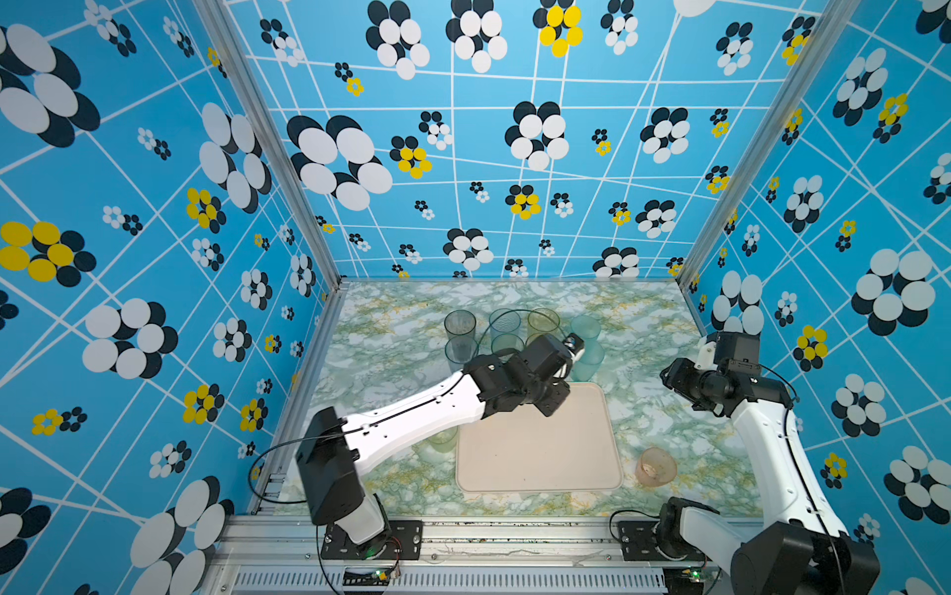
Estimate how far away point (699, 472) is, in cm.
83.8
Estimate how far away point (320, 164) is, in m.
0.963
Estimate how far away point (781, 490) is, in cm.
43.0
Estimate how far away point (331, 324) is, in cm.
113.9
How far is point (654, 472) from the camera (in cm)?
84.0
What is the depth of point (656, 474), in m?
0.830
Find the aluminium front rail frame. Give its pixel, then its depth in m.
(287, 555), 0.744 m
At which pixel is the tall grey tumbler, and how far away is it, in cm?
(466, 323), 96.8 cm
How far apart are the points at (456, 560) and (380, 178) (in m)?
0.929
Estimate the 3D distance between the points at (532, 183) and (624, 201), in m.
0.273
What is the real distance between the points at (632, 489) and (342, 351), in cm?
83.1
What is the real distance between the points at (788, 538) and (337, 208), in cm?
115.0
